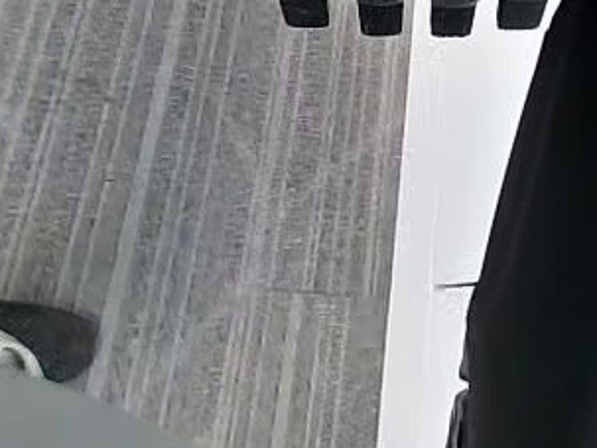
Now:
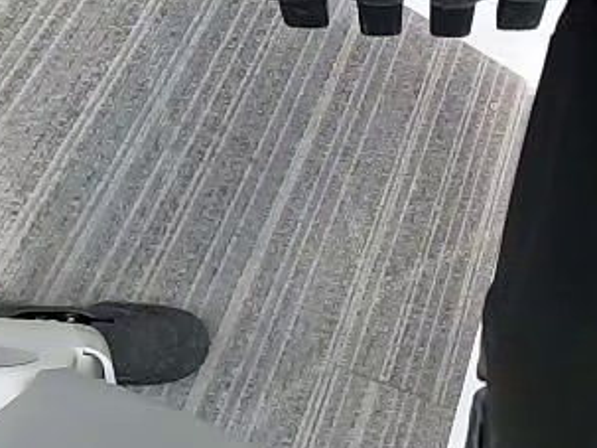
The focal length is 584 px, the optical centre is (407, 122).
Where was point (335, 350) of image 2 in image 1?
[248, 271]
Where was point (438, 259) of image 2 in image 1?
[342, 160]
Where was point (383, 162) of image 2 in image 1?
[259, 75]
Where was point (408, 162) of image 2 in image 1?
[288, 70]
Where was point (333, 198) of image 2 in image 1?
[212, 121]
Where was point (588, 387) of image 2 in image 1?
on the gripper
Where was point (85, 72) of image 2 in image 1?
out of view
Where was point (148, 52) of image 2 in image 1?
out of view
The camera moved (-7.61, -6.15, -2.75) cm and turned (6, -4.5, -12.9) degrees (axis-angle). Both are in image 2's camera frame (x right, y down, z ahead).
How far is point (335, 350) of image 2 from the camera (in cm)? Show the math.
In image 1: (248, 271)
Lens distortion: small
Without the rotation = (248, 271) rotated by (-6, 4.5, 12.9) degrees = (256, 299)
Shift in x = 256 - 335 = -79 px
Pixels from centre = 256 - 407 = -151 px
Depth = (focal length · move right - pixels from centre · move ahead) / shift = (584 · (-7.61) - (-151) · (-2.75)) / (-79) = (-4444.24 - 415.25) / (-79) = -4859.49 / (-79) = 61.5 cm
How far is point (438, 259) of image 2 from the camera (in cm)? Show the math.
In image 1: (342, 160)
Lens distortion: small
Without the rotation = (342, 160) rotated by (-6, 4.5, 12.9) degrees = (374, 211)
Shift in x = 374 - 438 = -64 px
Pixels from centre = 374 - 407 = -33 px
Depth = (focal length · move right - pixels from centre · move ahead) / shift = (584 · (-7.61) - (-33) · (-2.75)) / (-64) = (-4444.24 - 90.75) / (-64) = -4534.99 / (-64) = 70.9 cm
